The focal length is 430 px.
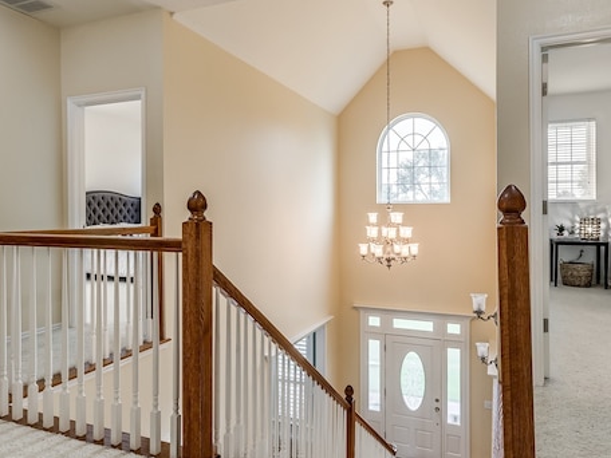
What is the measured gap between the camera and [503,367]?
127 centimetres

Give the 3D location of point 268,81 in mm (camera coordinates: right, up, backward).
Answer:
(-421, 1735, -5106)

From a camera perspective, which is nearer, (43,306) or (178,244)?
(178,244)

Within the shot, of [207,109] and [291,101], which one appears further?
[291,101]

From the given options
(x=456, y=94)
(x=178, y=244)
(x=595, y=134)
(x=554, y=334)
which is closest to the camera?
(x=178, y=244)

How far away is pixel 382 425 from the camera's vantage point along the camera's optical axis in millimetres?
6693

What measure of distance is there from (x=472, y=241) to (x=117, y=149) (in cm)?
521

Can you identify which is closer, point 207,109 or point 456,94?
point 207,109

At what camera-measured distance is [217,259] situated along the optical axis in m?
4.30

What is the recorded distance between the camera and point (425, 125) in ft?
21.6

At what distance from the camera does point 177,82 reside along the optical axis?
3646 mm

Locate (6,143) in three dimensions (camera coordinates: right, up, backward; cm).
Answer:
(-238, 68, -363)

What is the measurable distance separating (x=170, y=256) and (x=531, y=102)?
2869 mm

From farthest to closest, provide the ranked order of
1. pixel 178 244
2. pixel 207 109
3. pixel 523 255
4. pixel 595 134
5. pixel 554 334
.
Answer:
pixel 595 134, pixel 207 109, pixel 554 334, pixel 178 244, pixel 523 255

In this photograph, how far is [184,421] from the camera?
1.88 meters

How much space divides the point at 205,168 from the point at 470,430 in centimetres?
517

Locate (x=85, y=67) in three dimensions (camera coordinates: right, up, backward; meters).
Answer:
(-1.90, 1.40, -3.89)

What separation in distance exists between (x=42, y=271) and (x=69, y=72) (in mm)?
1750

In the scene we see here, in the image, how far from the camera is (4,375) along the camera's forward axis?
240 centimetres

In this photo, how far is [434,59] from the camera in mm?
6362

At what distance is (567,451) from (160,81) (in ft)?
11.6

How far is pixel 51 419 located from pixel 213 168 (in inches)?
97.4

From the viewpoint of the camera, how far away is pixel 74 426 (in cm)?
230
